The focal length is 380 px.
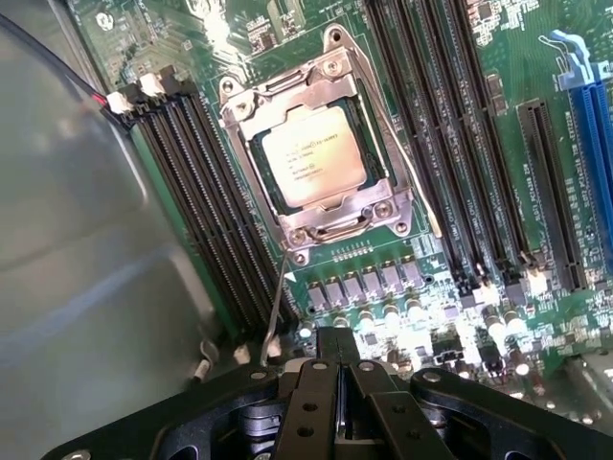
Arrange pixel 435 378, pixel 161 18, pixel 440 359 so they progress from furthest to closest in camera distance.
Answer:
pixel 440 359 → pixel 161 18 → pixel 435 378

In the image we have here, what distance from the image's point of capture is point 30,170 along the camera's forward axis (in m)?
0.146

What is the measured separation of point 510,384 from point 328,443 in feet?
0.548

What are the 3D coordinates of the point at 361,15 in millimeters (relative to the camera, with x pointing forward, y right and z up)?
(164, 24, 96)

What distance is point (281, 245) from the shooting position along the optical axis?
8.04 inches

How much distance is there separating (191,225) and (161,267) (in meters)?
0.028

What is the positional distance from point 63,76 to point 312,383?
0.180 m

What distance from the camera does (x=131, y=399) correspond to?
16.2 centimetres

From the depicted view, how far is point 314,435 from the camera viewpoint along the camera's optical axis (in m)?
0.075

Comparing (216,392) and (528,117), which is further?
(528,117)

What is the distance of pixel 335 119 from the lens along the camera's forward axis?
0.568 feet

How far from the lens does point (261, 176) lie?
0.190 metres

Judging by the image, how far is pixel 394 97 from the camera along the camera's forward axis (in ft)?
0.557

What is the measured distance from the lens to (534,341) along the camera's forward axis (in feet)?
0.645

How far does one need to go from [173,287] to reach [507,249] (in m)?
0.174

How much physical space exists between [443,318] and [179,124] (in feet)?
0.565

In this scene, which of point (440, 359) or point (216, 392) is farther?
point (440, 359)

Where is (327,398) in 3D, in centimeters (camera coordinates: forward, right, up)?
(9.0, 0.5, -3.9)

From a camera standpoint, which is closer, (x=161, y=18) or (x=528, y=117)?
(x=528, y=117)

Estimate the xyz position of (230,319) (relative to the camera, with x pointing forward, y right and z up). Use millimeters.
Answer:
(229, -46, -52)

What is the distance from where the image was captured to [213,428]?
0.294ft

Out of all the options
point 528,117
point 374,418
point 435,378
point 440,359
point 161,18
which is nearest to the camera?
point 374,418

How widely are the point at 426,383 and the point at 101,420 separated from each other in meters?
0.125
